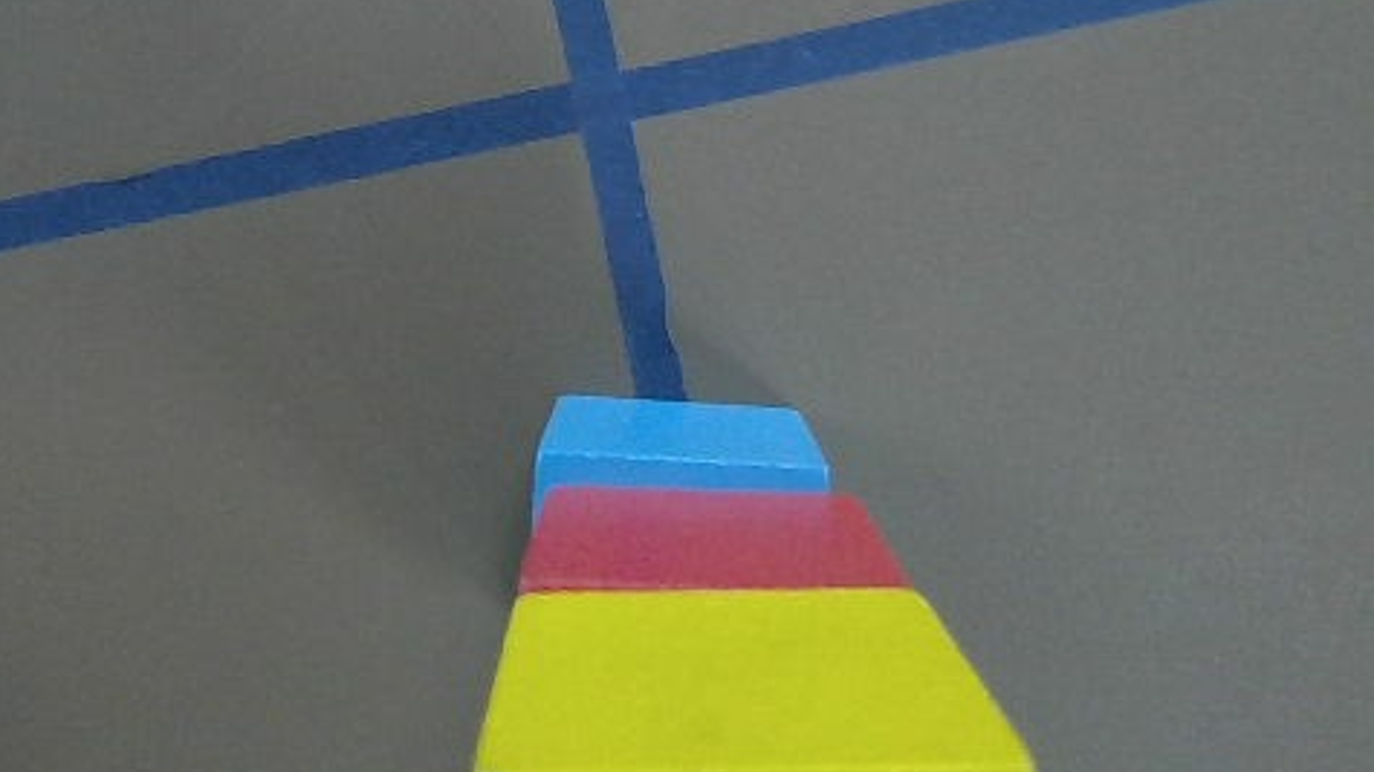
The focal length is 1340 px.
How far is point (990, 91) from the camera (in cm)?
26.4
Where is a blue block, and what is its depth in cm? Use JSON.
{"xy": [646, 443], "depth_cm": 22.9}
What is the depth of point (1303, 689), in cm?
26.7
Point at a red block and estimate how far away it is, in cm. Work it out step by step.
Position in the image: (600, 539)
Opposite edges: (533, 539), (880, 535)
Span in the image = sqrt((880 - 533)**2 + (539 - 535)**2) = 347 px
Real span ~ 4.8 cm
Distance from the camera = focal length * real span / span in the image = 1340 * 4.8 / 347 = 18.5 cm
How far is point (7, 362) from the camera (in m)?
0.271
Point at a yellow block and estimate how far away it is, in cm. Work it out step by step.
Position in the image: (678, 738)
Opposite edges: (484, 737), (1016, 737)
Span in the image = 1016 - 484 = 532 px
Real span ~ 5.2 cm
Distance from the camera = focal length * real span / span in the image = 1340 * 5.2 / 532 = 13.1 cm
